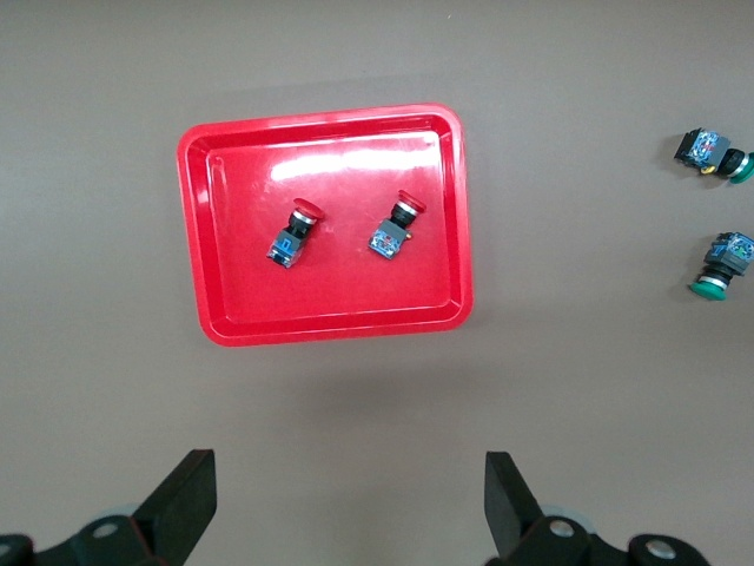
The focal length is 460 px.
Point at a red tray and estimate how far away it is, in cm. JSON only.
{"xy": [349, 159], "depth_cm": 54.7}
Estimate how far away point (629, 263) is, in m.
0.56
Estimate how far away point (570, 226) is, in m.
0.56
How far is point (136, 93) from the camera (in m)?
0.54
